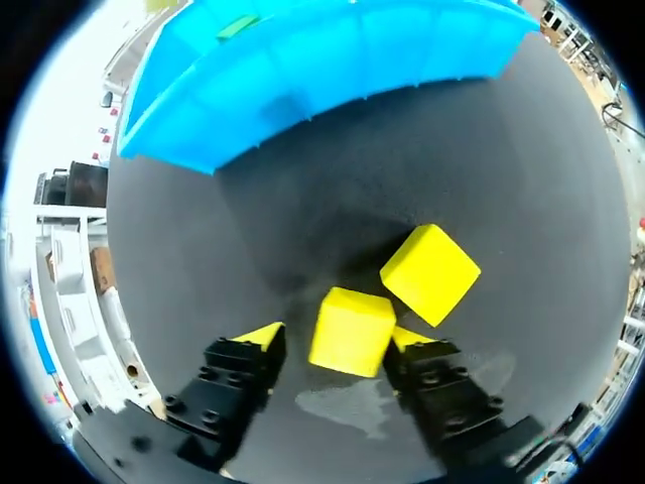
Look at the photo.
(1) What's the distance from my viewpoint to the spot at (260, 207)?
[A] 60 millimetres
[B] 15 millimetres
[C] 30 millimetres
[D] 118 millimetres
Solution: D
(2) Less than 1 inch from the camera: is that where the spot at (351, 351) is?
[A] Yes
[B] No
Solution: B
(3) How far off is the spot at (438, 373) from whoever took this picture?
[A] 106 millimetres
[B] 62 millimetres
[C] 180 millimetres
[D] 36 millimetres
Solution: B
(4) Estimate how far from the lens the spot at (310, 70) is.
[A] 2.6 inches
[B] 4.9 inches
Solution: A
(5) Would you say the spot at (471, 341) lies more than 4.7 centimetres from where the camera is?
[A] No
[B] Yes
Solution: B
